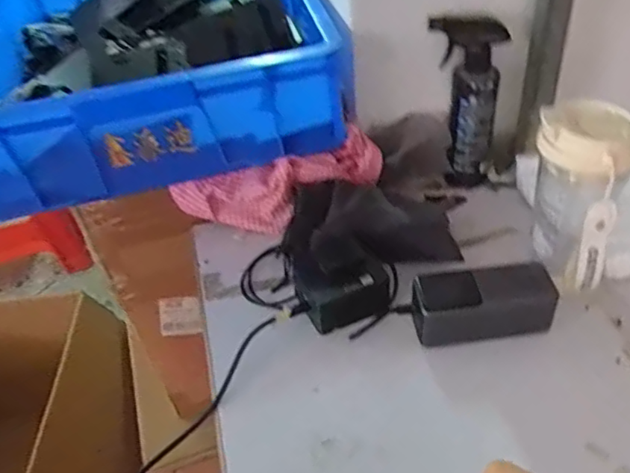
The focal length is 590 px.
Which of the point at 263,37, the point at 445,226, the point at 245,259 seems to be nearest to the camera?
the point at 445,226

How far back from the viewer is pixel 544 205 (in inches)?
21.08

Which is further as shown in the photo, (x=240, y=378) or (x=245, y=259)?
(x=245, y=259)

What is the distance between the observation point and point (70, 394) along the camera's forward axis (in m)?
1.28

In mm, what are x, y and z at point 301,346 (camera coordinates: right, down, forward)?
(-10, 101, 545)

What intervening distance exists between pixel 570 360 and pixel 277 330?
0.891 ft

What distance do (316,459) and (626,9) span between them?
2.137 ft

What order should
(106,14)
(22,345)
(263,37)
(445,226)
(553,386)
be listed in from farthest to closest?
(22,345), (106,14), (263,37), (445,226), (553,386)

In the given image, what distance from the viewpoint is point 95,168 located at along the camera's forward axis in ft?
2.10

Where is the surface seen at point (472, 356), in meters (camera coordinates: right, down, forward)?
(0.144, 0.109, 0.522)

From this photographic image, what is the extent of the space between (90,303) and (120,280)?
1.772 ft

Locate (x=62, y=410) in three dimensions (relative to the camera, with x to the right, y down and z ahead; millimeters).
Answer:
(-506, 356, 1263)

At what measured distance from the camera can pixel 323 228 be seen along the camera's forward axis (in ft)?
2.05

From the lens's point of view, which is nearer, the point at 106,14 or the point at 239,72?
the point at 239,72

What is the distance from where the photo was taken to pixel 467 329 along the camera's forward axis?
528mm

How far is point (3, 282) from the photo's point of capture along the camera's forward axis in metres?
1.72

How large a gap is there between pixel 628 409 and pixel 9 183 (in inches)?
24.46

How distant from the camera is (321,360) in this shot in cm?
53.7

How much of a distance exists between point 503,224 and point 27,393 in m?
1.17

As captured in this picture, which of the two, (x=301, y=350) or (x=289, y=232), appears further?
(x=289, y=232)

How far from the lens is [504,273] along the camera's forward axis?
1.758 ft

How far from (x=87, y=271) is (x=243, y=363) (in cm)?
138.0

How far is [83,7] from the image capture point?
0.93 metres
